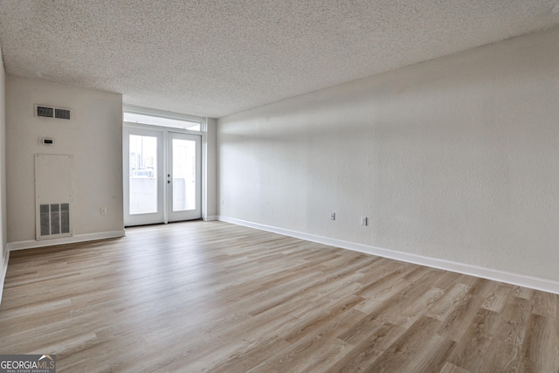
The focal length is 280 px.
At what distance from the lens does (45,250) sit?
4.07 metres

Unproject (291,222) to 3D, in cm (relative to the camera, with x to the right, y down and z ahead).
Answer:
(22, 67, 522)

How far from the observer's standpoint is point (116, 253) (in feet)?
12.9

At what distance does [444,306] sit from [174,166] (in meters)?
5.85

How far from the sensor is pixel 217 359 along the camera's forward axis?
5.48 ft

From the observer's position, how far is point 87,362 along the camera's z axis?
1617mm

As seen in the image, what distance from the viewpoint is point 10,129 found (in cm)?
403

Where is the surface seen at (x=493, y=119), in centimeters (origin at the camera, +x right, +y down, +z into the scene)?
(231, -73, 301)

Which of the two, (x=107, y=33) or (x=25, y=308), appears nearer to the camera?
(x=25, y=308)

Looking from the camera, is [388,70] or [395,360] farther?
[388,70]

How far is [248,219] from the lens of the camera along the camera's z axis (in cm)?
618

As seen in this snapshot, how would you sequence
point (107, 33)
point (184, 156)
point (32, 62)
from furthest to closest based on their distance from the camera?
point (184, 156)
point (32, 62)
point (107, 33)

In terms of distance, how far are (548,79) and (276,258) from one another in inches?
138

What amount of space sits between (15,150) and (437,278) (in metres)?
5.90

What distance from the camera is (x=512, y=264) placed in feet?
9.53

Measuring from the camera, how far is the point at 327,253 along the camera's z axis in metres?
4.02

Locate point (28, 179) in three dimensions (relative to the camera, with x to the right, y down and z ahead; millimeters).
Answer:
(-3778, -105, 4184)

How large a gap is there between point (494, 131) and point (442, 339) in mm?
2312

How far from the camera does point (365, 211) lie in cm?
408

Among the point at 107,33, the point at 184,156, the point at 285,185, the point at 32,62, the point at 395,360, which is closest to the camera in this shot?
the point at 395,360

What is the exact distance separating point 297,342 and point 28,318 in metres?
2.05

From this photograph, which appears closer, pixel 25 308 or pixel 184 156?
pixel 25 308

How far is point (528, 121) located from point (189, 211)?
20.9 ft
